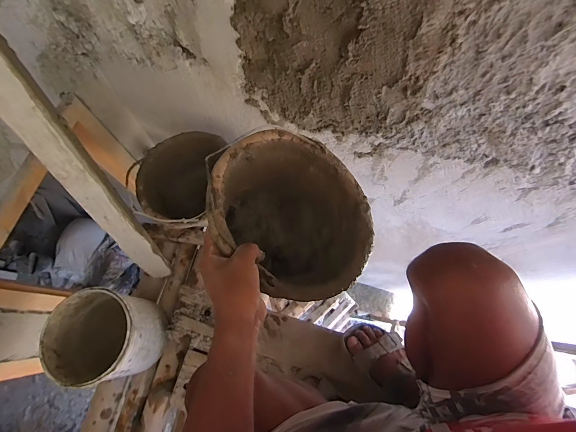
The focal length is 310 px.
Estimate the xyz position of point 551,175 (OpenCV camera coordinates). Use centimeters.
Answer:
(58.9, -9.0, 70.0)

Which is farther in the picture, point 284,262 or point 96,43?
point 96,43

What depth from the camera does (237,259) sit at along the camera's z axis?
13.58 inches

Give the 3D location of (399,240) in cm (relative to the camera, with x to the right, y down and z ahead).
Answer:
(48.8, 10.7, 136.9)

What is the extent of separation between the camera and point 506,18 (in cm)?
44.1

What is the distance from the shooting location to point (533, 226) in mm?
930

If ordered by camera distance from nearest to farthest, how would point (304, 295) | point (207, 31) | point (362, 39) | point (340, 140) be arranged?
point (304, 295) → point (362, 39) → point (207, 31) → point (340, 140)

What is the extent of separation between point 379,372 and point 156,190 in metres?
0.68

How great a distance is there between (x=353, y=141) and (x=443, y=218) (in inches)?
19.09

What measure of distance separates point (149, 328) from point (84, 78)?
24.72 inches

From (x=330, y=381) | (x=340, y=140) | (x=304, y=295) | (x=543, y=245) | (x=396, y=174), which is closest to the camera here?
(x=304, y=295)

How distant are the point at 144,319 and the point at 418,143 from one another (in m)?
0.73

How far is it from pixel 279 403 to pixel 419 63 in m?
0.57

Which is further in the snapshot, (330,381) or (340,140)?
(340,140)

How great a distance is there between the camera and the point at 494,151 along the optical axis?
69.0 cm

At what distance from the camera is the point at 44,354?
63.3 cm

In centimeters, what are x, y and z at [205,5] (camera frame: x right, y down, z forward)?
(-14.2, -36.3, 53.9)

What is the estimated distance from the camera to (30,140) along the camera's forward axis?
47.7 cm

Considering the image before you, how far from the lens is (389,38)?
50.7 centimetres

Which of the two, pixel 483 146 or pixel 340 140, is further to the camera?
pixel 340 140

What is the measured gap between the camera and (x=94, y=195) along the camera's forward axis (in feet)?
1.93

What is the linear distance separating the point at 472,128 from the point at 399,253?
901mm

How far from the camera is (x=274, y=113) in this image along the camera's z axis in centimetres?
75.9
